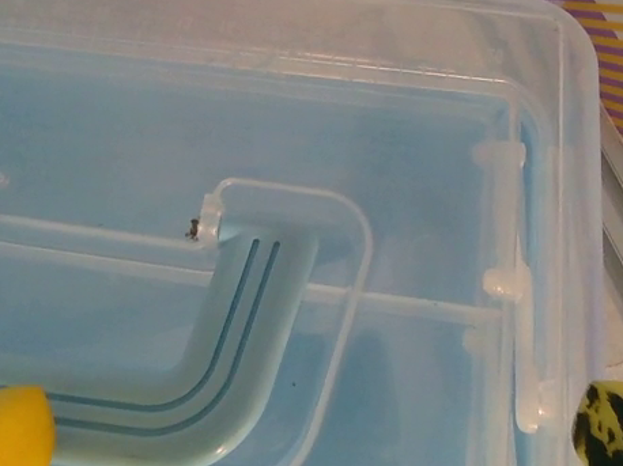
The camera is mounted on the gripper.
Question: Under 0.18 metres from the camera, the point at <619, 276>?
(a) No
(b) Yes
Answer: a

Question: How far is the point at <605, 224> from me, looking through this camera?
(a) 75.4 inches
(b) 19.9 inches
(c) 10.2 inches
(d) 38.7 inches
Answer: c

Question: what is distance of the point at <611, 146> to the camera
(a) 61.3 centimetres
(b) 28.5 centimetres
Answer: b

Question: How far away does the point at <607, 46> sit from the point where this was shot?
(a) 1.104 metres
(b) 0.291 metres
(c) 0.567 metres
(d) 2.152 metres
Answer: b

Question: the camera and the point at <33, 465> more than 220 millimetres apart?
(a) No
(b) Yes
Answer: a

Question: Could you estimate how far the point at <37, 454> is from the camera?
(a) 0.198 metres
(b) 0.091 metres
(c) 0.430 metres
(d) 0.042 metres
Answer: b

